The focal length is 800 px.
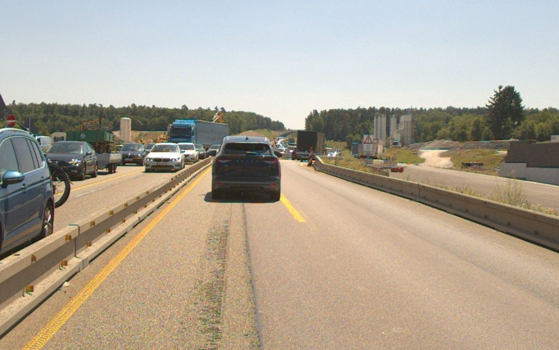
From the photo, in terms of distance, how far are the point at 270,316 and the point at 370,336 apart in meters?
1.02

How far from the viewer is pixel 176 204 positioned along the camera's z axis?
19.2 meters

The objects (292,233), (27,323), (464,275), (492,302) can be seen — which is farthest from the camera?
(292,233)

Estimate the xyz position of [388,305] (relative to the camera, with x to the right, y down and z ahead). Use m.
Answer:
(1.01, 1.16, 7.61)

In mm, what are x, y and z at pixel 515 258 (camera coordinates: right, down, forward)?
(3386, 1137, 11696)

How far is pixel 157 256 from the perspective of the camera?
34.8 feet

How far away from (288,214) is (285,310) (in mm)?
9885

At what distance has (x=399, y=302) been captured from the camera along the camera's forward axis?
8039 millimetres

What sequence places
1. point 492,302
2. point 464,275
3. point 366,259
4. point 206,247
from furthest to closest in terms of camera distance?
point 206,247 > point 366,259 > point 464,275 > point 492,302

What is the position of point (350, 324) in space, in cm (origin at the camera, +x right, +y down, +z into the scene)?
(60, 120, 686)

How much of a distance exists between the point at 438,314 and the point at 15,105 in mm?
43264

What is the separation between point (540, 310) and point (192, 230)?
7.22 meters

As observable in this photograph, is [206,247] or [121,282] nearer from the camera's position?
[121,282]

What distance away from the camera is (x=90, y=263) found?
989cm

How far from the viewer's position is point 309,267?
989 centimetres

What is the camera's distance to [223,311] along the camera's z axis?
7224mm

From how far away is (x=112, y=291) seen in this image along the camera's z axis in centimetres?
817

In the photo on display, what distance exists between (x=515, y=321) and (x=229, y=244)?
17.8 feet

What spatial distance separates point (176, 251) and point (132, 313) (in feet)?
13.2

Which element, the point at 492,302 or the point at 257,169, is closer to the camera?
the point at 492,302

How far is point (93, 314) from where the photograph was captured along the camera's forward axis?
7043mm

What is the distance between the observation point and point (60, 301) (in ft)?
25.1

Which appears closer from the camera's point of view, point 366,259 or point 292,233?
point 366,259
